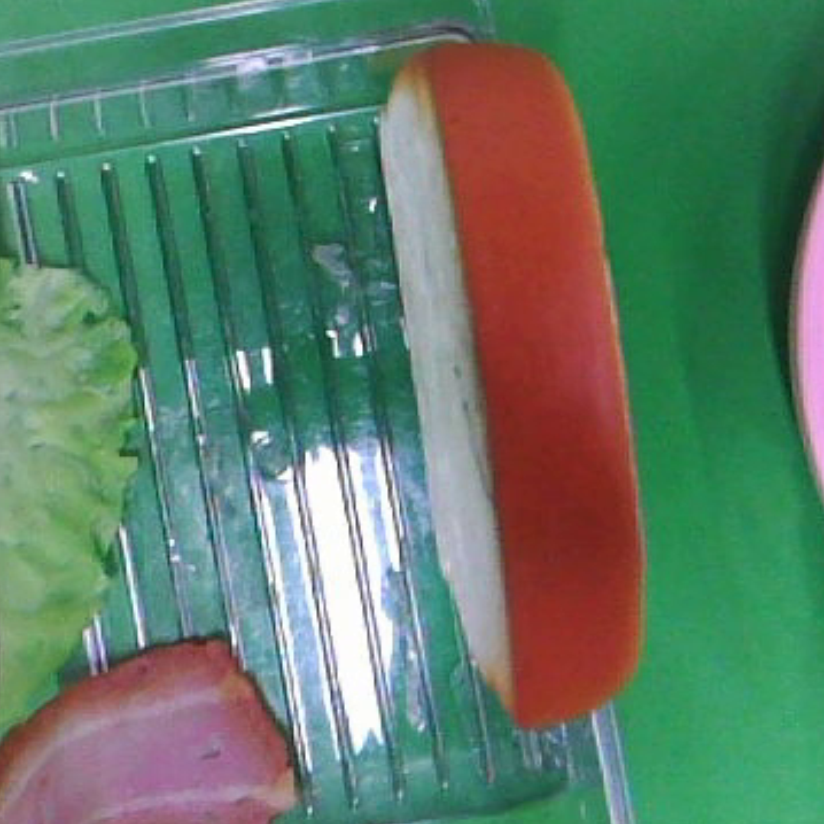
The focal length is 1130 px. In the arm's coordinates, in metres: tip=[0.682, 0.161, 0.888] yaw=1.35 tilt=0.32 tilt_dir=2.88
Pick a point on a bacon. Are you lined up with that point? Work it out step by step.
Bacon: at (161, 753)
Spot straight below the gripper: (424, 397)
Error right in the picture ≈ -0.061 m
Error up in the picture ≈ -0.085 m
Picture right, in the arm's axes = (cos(yaw), sin(yaw)) = (cos(1.35), sin(1.35)) = (0.219, 0.976)
Picture up, in the arm's axes = (-sin(yaw), cos(yaw)) = (-0.976, 0.219)
Move = error right × picture right + error up × picture up = -0.061 × (0.219, 0.976) + (-0.085) × (-0.976, 0.219) = (0.070, -0.078) m
Goal = tip + move = (0.682, 0.161) + (0.070, -0.078) = (0.752, 0.083) m
Length of the move = √(0.070² + (-0.078)²) = 0.105 m
Lined up (within 0.02 m)? 0.105 ≥ 0.02, so no
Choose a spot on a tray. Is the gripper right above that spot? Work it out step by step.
Tray: at (187, 157)
Spot straight below the gripper: (424, 397)
Error right in the picture ≈ -0.058 m
Error up in the picture ≈ 0.057 m
Picture right, in the arm's axes = (cos(yaw), sin(yaw)) = (cos(1.35), sin(1.35)) = (0.219, 0.976)
Picture up, in the arm's axes = (-sin(yaw), cos(yaw)) = (-0.976, 0.219)
Move = error right × picture right + error up × picture up = -0.058 × (0.219, 0.976) + 0.057 × (-0.976, 0.219) = (-0.068, -0.044) m
Goal = tip + move = (0.682, 0.161) + (-0.068, -0.044) = (0.614, 0.117) m
Length of the move = √((-0.068)² + (-0.044)²) = 0.081 m
Lined up (within 0.02 m)? 0.081 ≥ 0.02, so no
